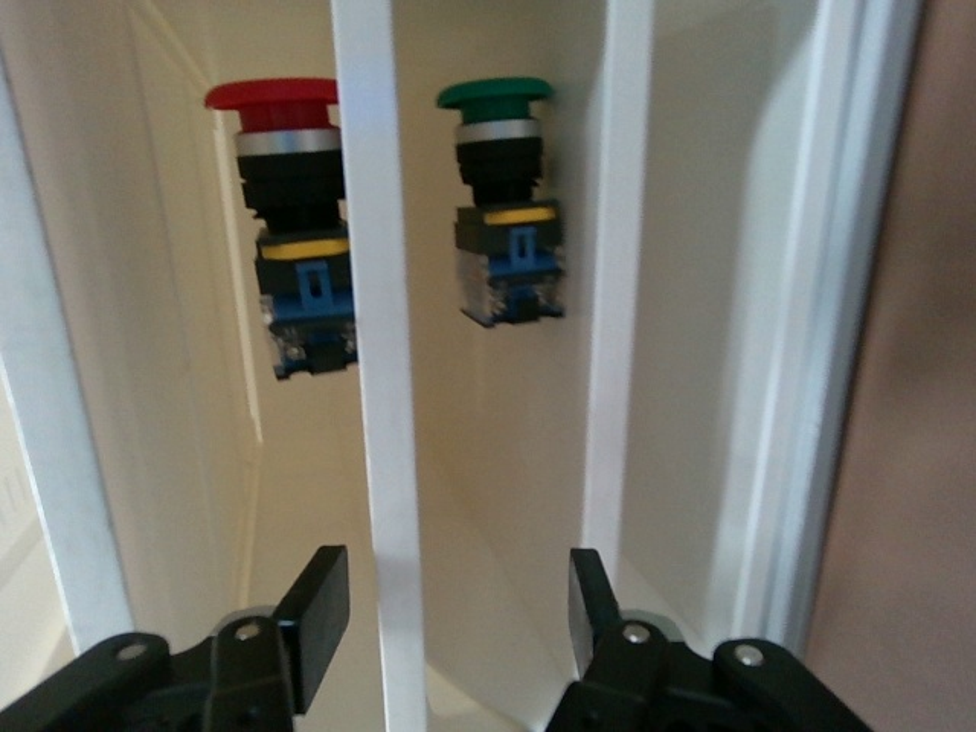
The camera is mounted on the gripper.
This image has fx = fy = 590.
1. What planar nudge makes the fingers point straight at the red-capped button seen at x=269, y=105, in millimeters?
left: 47 millimetres, up: 131 millimetres
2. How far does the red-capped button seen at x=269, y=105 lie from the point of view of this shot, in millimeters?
149 millimetres
